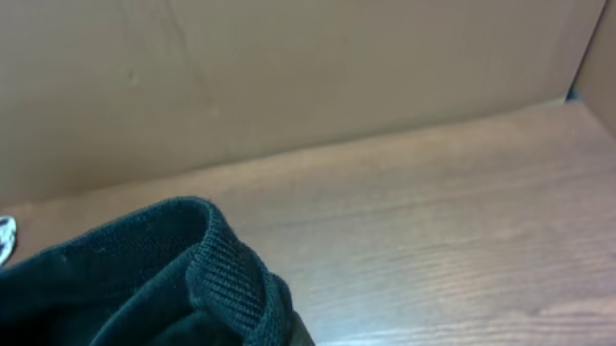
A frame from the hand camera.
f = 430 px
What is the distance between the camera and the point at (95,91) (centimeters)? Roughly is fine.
approximately 67 centimeters
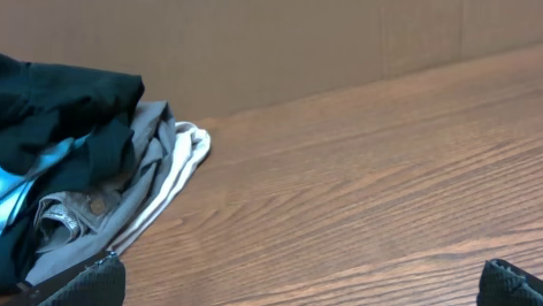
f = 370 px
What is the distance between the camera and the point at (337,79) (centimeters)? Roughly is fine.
approximately 62 centimeters
